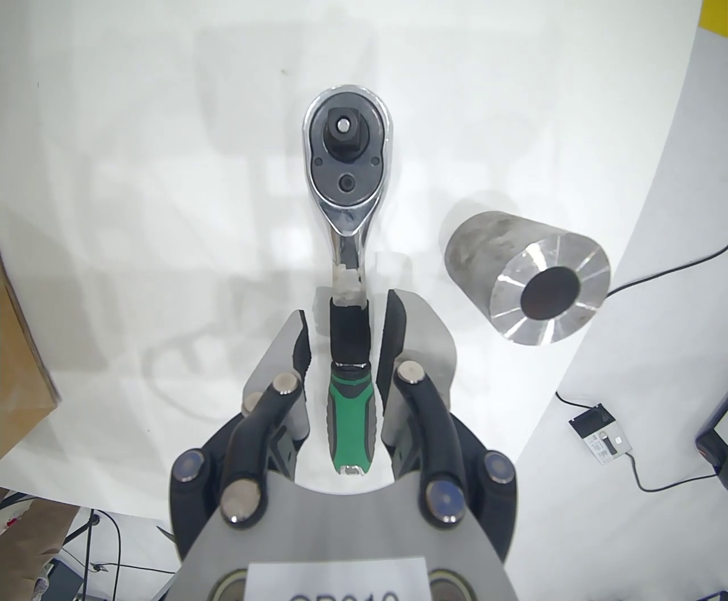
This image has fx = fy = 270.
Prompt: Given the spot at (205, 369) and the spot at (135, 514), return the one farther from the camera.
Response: the spot at (135, 514)

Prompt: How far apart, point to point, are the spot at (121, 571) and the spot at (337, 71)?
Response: 2321 millimeters

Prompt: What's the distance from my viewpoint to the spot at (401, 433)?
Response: 82 millimeters

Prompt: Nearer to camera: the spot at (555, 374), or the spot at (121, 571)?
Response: the spot at (555, 374)

